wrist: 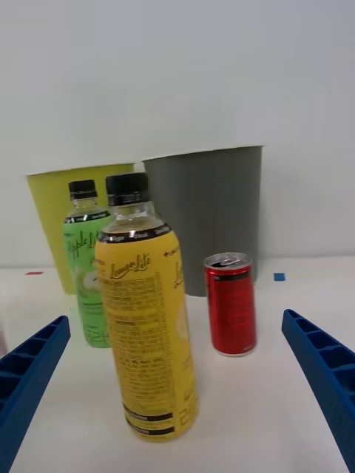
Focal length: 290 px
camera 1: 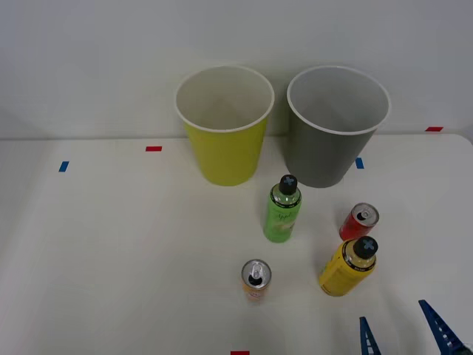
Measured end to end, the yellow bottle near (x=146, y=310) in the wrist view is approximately 20.5 cm.
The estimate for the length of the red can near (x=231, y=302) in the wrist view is 11.3 cm.
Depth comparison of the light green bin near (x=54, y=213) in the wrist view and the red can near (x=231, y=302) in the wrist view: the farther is the light green bin.
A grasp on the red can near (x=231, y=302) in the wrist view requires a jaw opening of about 4.9 cm.
